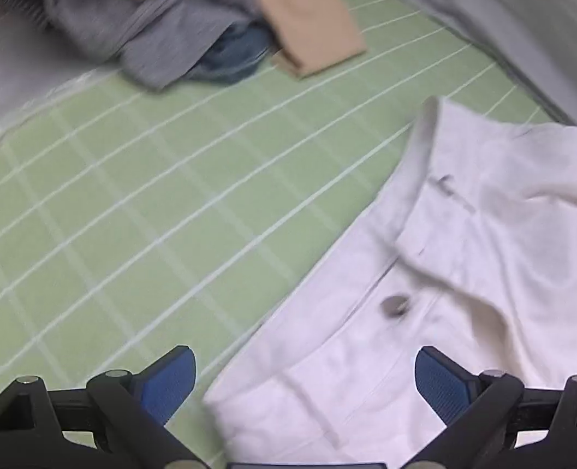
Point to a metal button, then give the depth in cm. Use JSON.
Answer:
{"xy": [394, 306], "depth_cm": 24.0}

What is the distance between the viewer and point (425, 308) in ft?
0.782

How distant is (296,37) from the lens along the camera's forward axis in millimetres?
322

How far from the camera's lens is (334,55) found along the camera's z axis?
336 millimetres

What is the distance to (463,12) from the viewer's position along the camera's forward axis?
0.419 metres

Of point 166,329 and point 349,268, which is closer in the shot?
point 166,329

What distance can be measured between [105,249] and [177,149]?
0.085m

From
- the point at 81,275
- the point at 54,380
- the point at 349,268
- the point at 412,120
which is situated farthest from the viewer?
the point at 412,120

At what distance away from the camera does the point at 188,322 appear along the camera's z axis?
0.214 metres

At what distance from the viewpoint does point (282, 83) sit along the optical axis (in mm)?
316

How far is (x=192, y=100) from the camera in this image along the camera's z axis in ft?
0.949

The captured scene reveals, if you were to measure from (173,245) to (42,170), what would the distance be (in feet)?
0.369

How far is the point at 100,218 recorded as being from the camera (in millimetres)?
231

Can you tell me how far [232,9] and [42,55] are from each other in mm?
170

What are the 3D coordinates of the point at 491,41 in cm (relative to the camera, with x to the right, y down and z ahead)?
(24.4, -23.9, 41.2)

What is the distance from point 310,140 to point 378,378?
17.1cm

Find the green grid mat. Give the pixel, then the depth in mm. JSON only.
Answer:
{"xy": [88, 209], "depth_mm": 232}

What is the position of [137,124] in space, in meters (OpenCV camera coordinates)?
(-0.107, -0.079, 0.269)

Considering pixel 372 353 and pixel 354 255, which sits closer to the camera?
pixel 372 353
